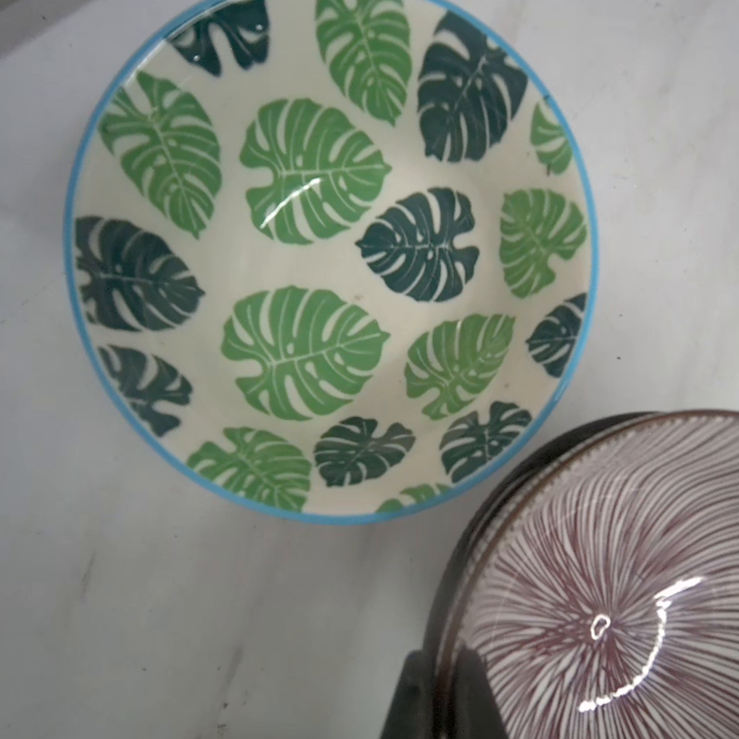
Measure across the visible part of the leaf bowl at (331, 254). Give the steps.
Physical size ≈ 12.2 cm
Edge pixels: (65, 243), (597, 260)
Apparent size = sqrt((597 - 65)^2 + (260 - 243)^2) = 532 px
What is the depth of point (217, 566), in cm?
15.9
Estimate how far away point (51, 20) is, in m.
0.165
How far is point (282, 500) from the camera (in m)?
0.111
